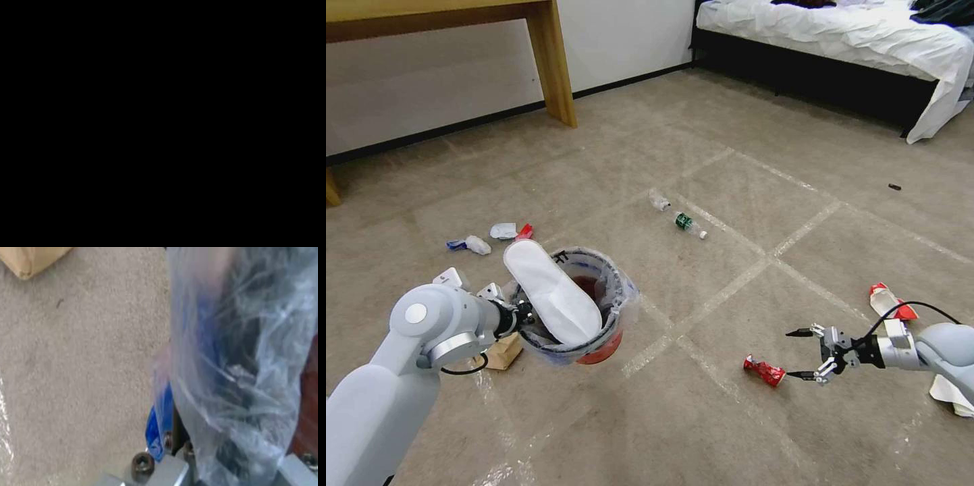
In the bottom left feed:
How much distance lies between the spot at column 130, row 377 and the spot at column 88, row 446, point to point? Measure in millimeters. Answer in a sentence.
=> I get 104 millimetres.
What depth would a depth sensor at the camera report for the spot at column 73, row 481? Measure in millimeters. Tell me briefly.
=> Somewhere near 405 millimetres.
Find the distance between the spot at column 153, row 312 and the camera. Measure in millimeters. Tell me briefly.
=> Around 437 millimetres.
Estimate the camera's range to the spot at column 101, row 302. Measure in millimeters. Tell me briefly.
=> 417 millimetres.
